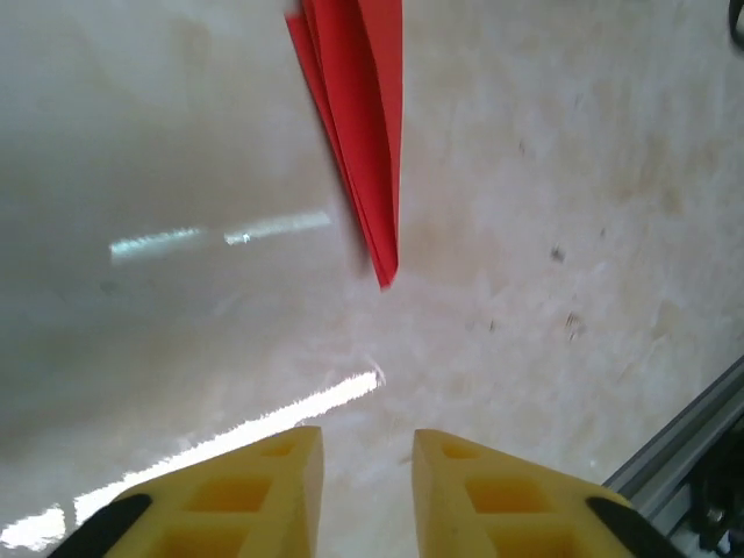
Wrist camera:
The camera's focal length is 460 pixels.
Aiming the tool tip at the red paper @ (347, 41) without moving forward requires 0.007 metres left and 0.078 metres up.
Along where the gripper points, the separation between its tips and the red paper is 0.101 metres.
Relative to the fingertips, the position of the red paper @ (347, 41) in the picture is higher.
